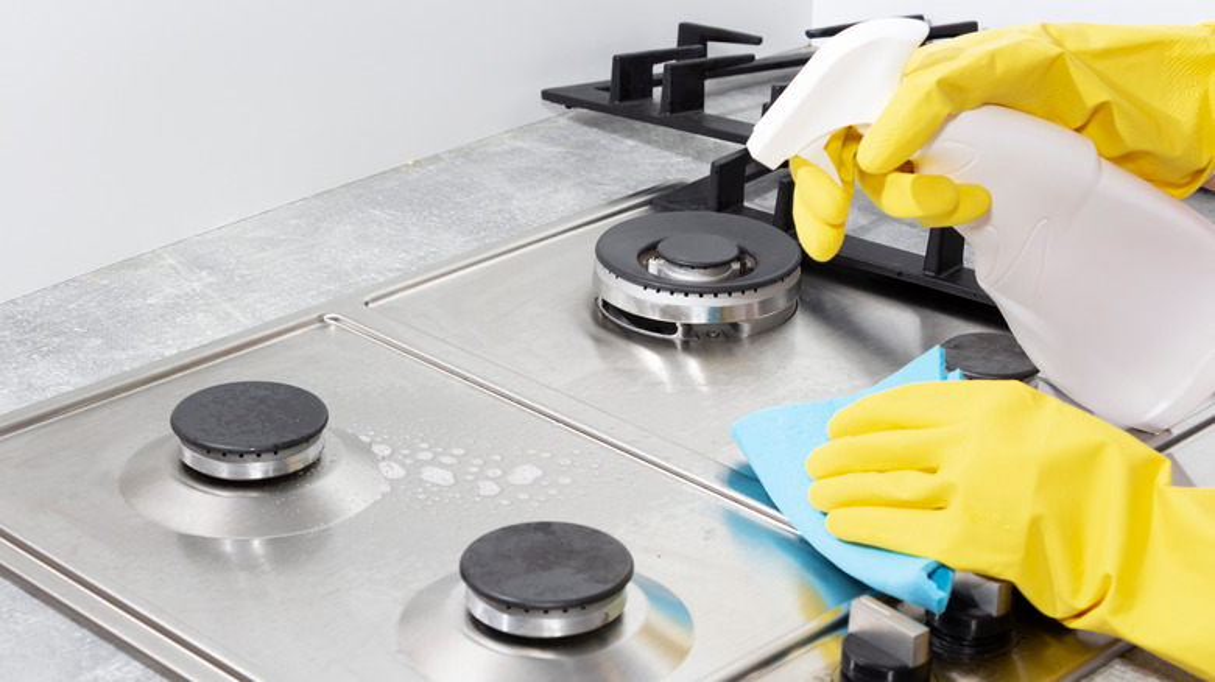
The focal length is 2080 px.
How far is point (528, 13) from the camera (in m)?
1.59
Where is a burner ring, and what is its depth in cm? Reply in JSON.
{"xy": [718, 237], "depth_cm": 126.2}
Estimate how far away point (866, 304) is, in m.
1.27
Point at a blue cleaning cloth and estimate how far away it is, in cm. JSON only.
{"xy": [790, 486], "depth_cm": 102.7}
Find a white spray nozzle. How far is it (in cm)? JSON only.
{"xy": [837, 89], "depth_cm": 106.5}
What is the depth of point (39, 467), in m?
1.07
